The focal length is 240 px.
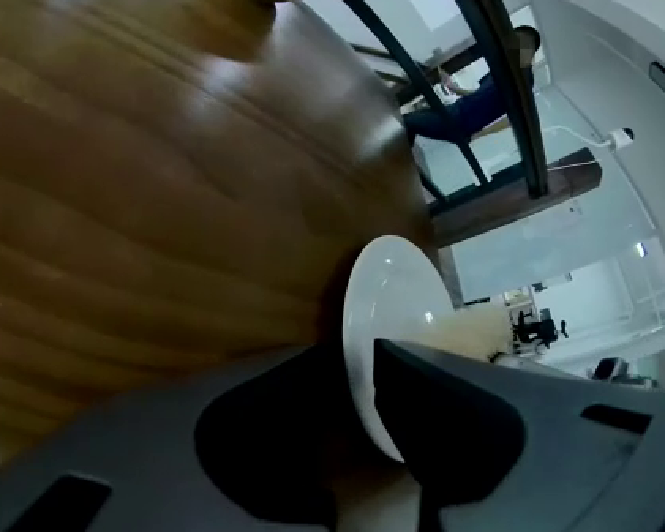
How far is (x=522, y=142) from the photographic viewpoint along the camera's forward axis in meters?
0.566

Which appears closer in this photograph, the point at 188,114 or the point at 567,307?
the point at 188,114

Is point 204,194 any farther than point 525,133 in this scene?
No

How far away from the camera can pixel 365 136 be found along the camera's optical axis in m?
0.224

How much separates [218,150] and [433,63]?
2316mm

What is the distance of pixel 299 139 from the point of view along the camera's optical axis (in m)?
0.150

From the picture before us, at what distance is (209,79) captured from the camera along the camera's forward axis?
0.106 metres

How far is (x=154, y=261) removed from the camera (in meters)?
0.079

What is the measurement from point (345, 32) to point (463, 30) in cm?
182.1

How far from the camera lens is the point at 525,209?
894 mm

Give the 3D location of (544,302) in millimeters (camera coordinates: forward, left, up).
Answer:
(3452, -3809, -807)

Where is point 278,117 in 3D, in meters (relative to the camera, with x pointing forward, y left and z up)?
(0.141, 0.038, 0.099)

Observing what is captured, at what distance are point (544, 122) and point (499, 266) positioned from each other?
2215mm

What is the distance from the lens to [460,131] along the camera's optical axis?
566 millimetres

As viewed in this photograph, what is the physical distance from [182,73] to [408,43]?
7.328ft

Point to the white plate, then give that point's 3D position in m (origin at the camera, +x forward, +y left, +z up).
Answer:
(379, 300), at (0.155, -0.031, -0.023)

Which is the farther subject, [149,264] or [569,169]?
[569,169]

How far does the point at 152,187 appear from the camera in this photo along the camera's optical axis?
8.2 cm
